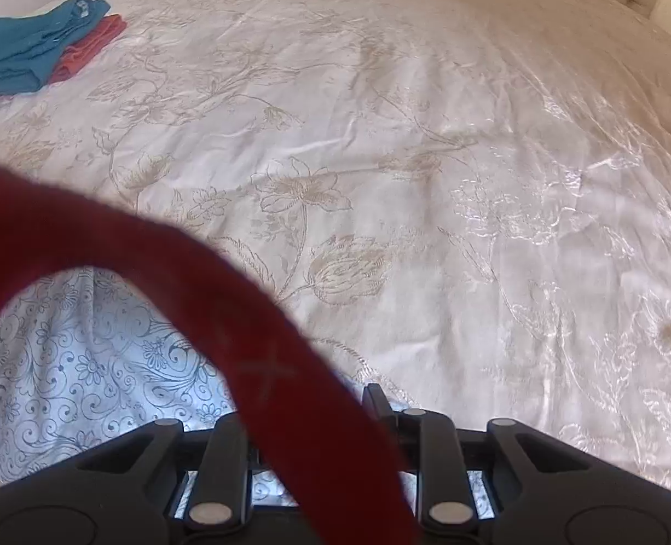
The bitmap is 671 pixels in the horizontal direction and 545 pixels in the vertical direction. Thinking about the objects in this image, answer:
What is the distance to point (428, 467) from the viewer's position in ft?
0.238

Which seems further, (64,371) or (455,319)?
(455,319)

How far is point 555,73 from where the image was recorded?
54.7 centimetres

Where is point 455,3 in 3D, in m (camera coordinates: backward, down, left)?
(-0.706, -0.579, -0.254)

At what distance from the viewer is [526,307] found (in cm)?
26.3

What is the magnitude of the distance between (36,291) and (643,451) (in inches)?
16.90

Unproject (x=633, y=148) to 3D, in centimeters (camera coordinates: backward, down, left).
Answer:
(-43.3, -17.8, -40.7)

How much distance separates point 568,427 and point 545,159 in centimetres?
27.8

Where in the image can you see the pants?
(99, 369)

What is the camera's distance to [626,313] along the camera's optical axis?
0.267 metres

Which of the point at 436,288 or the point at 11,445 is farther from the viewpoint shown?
the point at 436,288

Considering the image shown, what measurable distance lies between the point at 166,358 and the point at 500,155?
339 mm

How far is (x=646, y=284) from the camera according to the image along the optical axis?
28.6cm

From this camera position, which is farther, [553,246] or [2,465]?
[553,246]

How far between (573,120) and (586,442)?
0.420 metres

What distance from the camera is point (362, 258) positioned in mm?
272

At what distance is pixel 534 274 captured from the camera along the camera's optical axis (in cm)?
28.0

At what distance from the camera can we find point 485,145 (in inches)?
14.60
